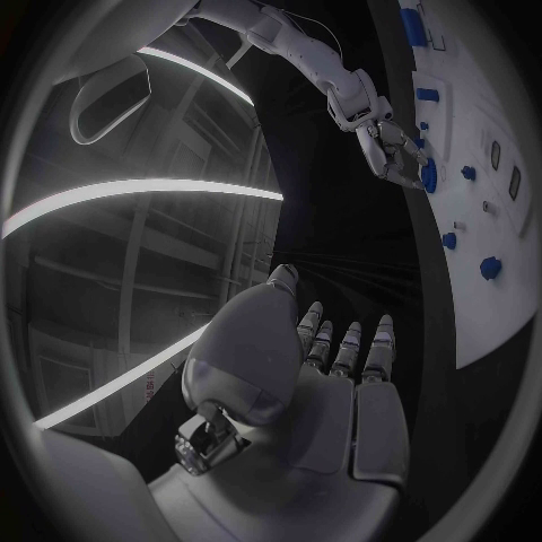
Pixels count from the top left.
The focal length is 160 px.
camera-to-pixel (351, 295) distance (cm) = 93
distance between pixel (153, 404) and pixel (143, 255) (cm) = 176
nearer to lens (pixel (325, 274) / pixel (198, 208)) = pixel (325, 274)
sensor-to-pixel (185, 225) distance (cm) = 209
